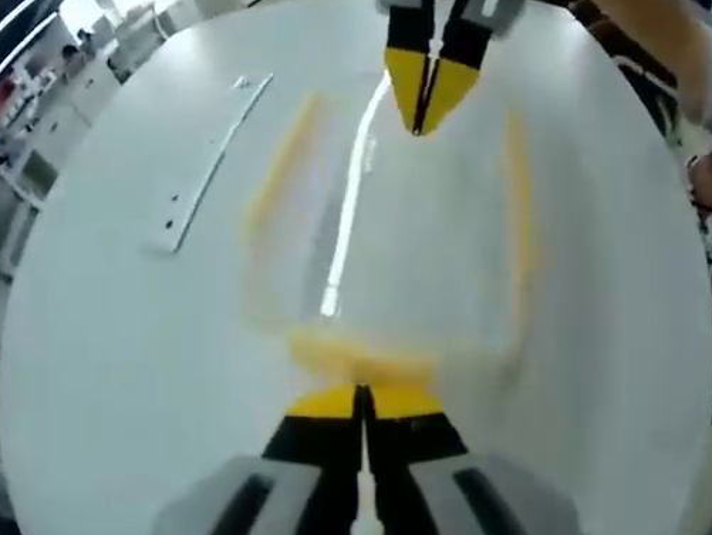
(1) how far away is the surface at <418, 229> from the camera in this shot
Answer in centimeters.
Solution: 21.2 centimeters or so.
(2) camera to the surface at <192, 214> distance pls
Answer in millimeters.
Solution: I'd estimate 257 millimeters.
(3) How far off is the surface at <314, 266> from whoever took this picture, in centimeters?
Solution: It's roughly 21.4 centimeters from the lens.
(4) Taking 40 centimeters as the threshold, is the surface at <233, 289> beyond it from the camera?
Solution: no
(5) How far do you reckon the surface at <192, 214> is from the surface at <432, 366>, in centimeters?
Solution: About 24.8 centimeters, straight-line.
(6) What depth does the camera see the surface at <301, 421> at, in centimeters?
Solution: That's 7.9 centimeters.
